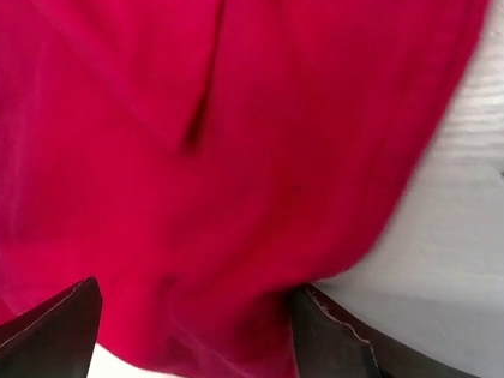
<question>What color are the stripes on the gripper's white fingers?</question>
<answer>The gripper's fingers are black, not white, and no stripes show.</answer>
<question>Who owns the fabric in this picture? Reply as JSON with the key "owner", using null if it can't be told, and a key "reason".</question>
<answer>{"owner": null, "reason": "The photo doesn't show who owns the fabric."}</answer>
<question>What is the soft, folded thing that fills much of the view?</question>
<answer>A piece of red cloth</answer>
